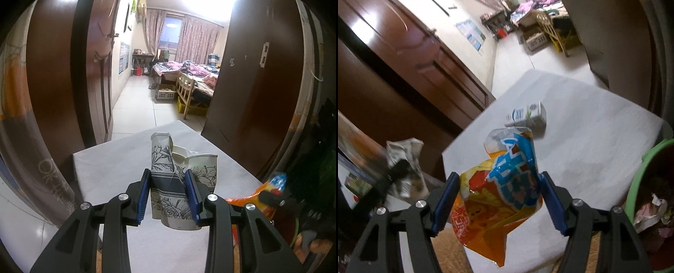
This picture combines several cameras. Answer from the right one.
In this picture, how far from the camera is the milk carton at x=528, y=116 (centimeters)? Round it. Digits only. 38
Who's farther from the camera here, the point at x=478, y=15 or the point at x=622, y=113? point at x=478, y=15
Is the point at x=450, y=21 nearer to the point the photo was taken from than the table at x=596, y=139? No
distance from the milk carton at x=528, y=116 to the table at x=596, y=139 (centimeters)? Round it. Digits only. 18
